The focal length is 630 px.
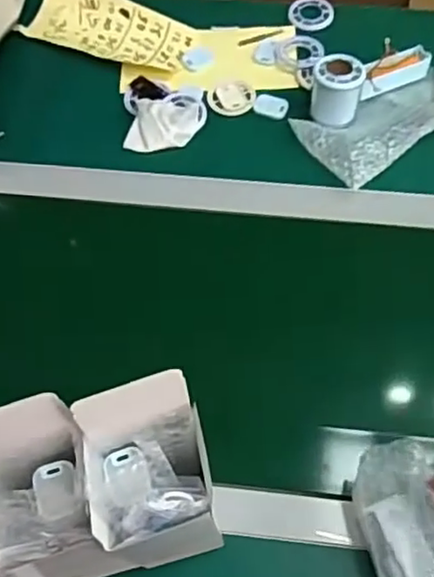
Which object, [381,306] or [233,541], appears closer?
[233,541]

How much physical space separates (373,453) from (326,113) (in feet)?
1.349

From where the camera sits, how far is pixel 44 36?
2.815ft

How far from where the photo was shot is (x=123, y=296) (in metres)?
0.810

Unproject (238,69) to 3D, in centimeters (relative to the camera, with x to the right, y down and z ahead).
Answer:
(2.7, -26.6, 81.5)

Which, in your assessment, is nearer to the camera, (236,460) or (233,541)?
(233,541)

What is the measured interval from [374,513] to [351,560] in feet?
0.187

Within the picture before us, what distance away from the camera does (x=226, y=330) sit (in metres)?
0.834

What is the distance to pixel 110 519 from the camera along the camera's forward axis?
0.408 meters

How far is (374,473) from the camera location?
51.3cm

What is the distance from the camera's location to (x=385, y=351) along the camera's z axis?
2.600ft

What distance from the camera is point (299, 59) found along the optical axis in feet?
2.671

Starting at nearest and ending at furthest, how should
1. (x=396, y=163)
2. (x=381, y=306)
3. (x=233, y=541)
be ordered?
(x=233, y=541)
(x=396, y=163)
(x=381, y=306)

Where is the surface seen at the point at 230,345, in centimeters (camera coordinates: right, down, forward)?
(1.8, 7.7, 83.4)

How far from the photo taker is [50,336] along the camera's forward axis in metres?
0.786

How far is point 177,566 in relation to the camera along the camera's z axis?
0.544 meters

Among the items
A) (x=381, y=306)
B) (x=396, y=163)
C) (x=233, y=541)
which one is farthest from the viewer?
(x=381, y=306)

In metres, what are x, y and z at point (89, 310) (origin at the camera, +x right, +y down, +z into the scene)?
(-0.160, 0.029, 0.797)

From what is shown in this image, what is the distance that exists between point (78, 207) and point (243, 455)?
0.377 m

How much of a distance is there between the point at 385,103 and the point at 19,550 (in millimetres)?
620

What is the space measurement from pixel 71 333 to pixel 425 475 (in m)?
0.473

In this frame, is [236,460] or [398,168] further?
[236,460]

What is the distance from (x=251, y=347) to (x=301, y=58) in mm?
363
